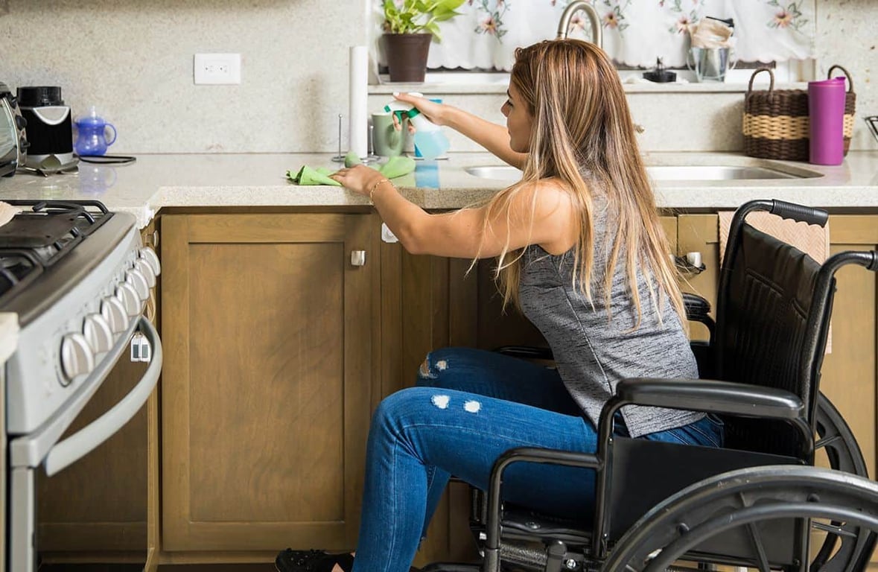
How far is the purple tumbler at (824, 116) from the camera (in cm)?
245.5
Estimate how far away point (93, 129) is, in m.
2.617
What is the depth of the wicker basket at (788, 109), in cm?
258.8
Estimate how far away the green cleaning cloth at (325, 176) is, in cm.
221.3
